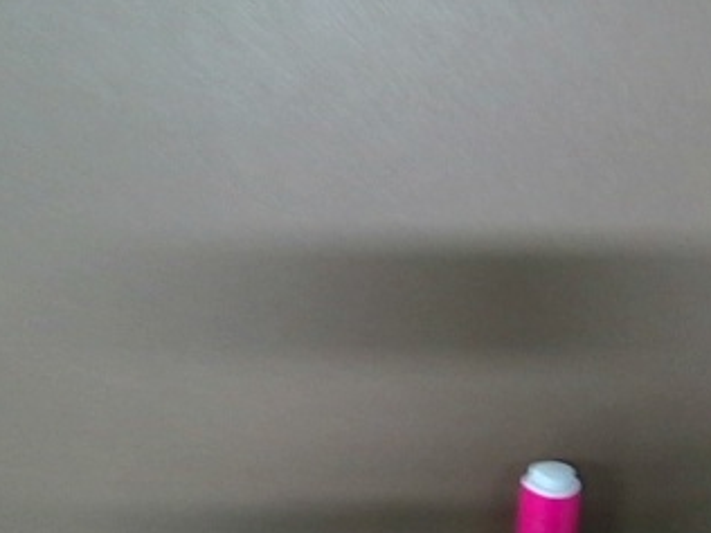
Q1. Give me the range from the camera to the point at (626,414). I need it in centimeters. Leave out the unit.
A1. 22.9

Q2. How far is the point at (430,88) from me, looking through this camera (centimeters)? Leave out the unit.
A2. 21.9

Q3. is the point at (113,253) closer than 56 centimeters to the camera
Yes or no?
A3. yes

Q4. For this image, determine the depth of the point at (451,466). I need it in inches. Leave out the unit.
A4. 9.3

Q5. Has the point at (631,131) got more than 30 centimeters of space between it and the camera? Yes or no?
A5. no

